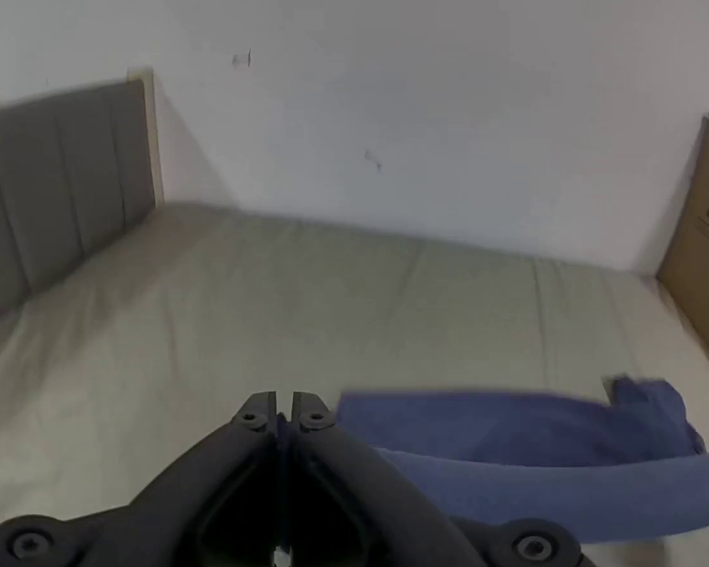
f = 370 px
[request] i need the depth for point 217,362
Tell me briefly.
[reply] The camera sees point 217,362 at a depth of 18.4 in.
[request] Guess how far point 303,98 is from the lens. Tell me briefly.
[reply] Along the camera's viewing axis, point 303,98 is 29.4 in out.
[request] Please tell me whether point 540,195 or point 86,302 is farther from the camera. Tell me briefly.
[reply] Out of point 540,195 and point 86,302, the one further from the camera is point 540,195.
